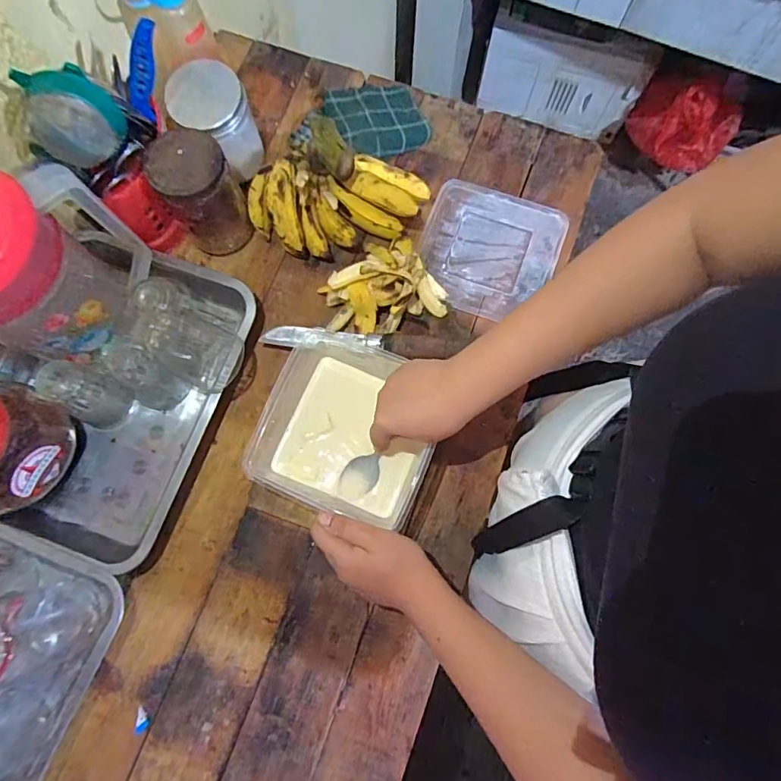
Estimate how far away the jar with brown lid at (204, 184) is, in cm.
56.6
